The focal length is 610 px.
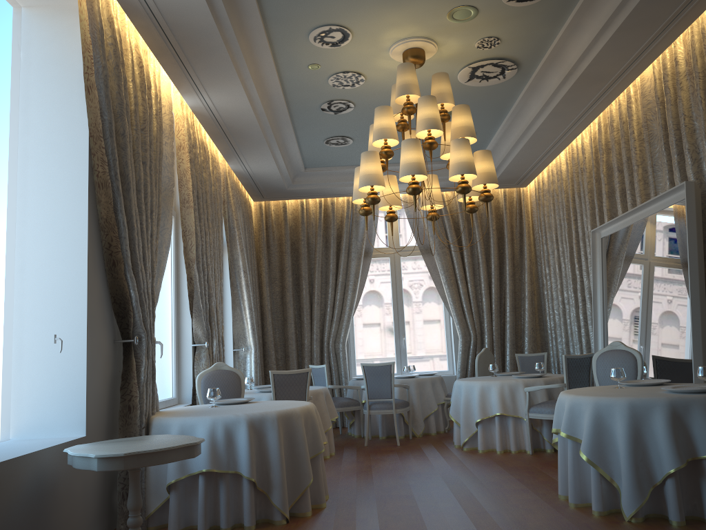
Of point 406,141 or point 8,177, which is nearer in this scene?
point 8,177

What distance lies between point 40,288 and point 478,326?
25.3 feet

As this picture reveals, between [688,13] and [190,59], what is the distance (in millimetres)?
4516

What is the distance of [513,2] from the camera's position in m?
5.53

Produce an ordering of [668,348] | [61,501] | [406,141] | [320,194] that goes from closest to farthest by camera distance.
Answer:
[61,501] → [406,141] → [668,348] → [320,194]

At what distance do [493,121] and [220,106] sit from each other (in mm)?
3800

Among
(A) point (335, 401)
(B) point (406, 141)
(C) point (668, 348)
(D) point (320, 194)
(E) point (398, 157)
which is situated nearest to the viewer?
(B) point (406, 141)

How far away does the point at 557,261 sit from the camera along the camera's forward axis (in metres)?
9.88

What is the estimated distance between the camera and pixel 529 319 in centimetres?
1067

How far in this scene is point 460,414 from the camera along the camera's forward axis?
24.9 feet

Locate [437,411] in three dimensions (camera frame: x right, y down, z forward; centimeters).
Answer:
(128, 221, 924)

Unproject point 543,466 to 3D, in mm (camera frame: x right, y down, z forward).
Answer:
(1944, 2057, 6236)

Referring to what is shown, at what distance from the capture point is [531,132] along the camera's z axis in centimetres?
834

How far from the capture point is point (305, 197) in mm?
10930

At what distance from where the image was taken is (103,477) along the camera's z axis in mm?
4565

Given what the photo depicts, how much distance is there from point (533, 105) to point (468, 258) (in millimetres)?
3677

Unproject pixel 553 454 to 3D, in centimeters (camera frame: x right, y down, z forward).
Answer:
(227, 214, 690)

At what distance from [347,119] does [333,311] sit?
13.0 feet

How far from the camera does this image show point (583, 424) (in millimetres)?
4638

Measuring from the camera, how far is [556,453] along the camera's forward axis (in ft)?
22.8

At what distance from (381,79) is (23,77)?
3.72 meters

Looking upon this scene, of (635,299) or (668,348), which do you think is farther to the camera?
(635,299)
